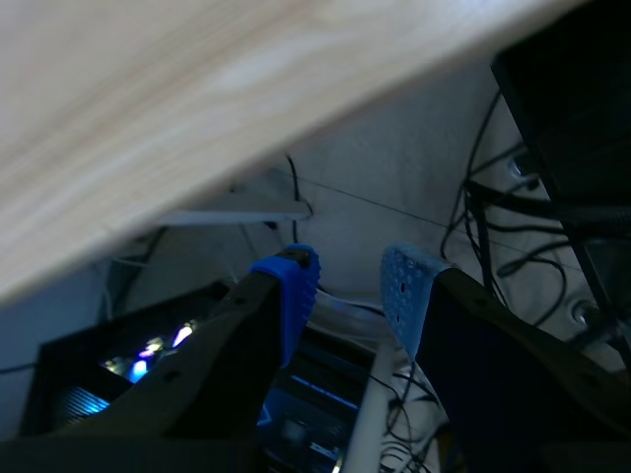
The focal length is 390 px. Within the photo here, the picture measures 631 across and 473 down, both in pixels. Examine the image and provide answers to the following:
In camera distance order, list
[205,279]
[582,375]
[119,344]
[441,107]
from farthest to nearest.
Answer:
[205,279] > [441,107] > [119,344] > [582,375]

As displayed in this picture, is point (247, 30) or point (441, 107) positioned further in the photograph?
point (441, 107)

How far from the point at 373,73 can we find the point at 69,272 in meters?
0.161

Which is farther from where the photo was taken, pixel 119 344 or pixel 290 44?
pixel 119 344

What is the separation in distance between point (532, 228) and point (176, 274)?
31.41 inches

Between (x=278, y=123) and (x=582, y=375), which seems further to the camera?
(x=278, y=123)

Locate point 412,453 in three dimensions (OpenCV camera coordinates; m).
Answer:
(0.195, 0.433, 0.796)

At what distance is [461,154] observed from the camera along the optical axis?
30.67 inches

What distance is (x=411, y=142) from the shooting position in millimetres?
803

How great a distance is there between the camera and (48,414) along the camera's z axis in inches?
19.00

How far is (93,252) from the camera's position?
17.1 centimetres

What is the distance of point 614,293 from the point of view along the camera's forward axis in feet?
1.044

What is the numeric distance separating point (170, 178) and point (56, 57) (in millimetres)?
73

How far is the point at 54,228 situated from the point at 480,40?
0.184 m

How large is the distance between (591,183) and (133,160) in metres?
0.343

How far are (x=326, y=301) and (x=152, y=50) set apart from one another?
770 mm

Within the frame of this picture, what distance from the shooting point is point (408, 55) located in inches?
5.02

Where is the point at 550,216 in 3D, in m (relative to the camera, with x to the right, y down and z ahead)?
(0.196, -0.024, 0.325)

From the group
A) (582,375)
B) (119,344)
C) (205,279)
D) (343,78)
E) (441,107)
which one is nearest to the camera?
(582,375)

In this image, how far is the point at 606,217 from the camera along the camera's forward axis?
0.297m

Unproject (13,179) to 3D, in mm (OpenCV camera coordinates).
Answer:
(-137, -29, 172)

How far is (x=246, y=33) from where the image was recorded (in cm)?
13.9

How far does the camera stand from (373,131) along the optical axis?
822mm
